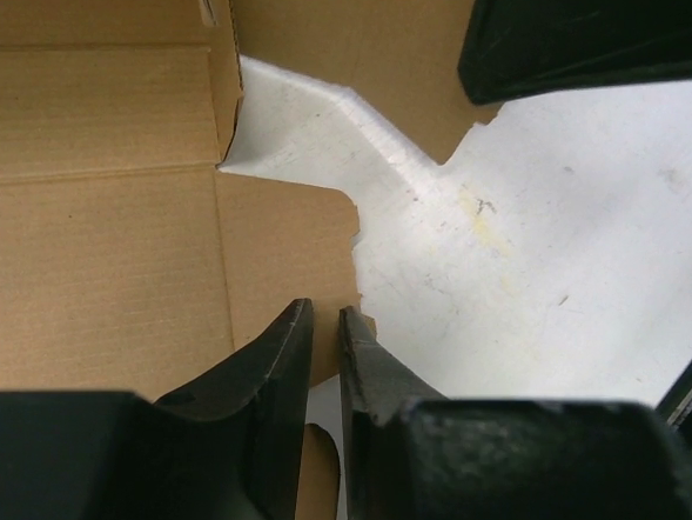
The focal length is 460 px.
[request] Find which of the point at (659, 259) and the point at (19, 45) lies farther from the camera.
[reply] point at (659, 259)
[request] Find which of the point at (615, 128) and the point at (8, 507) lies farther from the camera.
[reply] point at (615, 128)
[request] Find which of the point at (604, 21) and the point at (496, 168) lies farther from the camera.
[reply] point at (496, 168)
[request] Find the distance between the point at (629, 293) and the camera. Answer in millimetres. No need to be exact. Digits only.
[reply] 193
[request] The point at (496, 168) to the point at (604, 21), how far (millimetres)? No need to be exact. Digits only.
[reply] 111
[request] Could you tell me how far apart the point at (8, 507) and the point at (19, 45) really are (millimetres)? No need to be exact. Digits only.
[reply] 188
